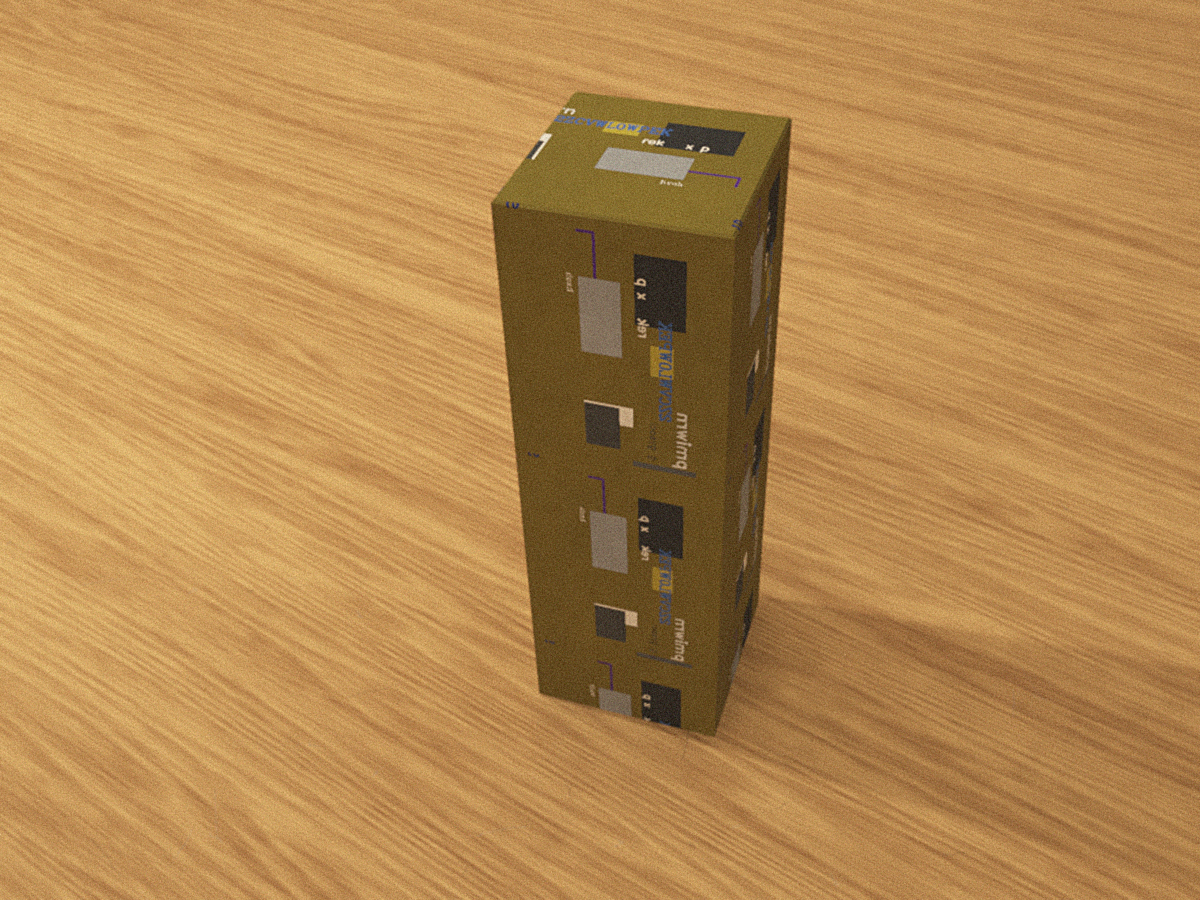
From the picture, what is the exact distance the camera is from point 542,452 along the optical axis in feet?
1.333

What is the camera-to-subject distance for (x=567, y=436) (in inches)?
15.68

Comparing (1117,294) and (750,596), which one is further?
(1117,294)

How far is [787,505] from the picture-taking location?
1.841ft

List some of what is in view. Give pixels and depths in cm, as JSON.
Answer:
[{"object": "box", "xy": [643, 393], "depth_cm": 37.8}]

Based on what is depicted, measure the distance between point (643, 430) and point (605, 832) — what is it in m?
0.147

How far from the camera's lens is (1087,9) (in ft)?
3.058

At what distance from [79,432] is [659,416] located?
0.348m

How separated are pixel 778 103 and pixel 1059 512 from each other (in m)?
0.387

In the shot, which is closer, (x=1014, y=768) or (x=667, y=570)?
(x=667, y=570)

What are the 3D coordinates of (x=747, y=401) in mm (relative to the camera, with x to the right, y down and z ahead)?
(45, -15, 401)

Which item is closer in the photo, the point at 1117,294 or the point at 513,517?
the point at 513,517

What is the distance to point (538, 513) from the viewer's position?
0.425 metres

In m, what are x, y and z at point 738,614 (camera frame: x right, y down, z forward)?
(0.050, 0.059, 0.471)

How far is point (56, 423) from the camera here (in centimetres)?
61.9

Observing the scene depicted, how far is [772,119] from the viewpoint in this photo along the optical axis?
381 mm

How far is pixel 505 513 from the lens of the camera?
1.847ft

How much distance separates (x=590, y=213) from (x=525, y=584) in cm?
22.2
